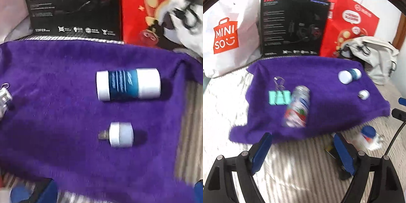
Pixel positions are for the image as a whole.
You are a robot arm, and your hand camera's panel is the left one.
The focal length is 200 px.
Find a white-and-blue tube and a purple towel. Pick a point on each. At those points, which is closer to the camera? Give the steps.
White-and-blue tube: pixel (128, 84), depth ≈ 23.0 cm
Purple towel: pixel (69, 88), depth ≈ 27.1 cm
Compare the depths: 23.0 < 27.1
Closer: white-and-blue tube
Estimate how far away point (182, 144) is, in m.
0.220
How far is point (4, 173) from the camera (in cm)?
19.9
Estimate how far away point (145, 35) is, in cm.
30.9
